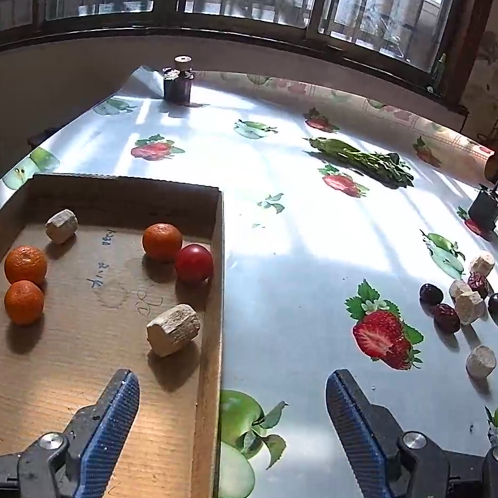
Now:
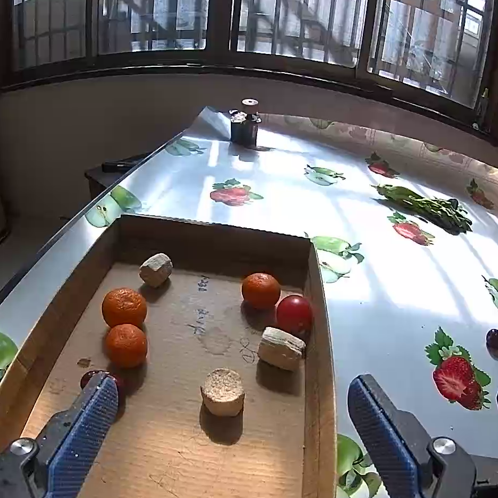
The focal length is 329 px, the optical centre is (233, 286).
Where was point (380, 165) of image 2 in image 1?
[319, 120]
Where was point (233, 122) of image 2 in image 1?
[166, 80]
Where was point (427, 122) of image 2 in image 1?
[379, 84]
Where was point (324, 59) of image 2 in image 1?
[274, 20]
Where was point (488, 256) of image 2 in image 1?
[429, 211]
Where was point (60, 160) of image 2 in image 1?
[6, 129]
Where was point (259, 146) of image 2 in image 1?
[192, 103]
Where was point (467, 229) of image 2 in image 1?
[408, 184]
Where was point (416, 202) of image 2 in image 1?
[351, 155]
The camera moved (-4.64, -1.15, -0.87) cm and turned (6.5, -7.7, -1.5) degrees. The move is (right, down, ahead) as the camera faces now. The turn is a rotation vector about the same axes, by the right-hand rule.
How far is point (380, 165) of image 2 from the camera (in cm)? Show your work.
Same point in image 1: (319, 120)
Lens distortion: too large to triangulate
Depth by eye ≈ 63.0 cm
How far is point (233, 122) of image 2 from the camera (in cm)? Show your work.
Same point in image 1: (166, 80)
Lens distortion: too large to triangulate
Depth by eye ≈ 61.6 cm
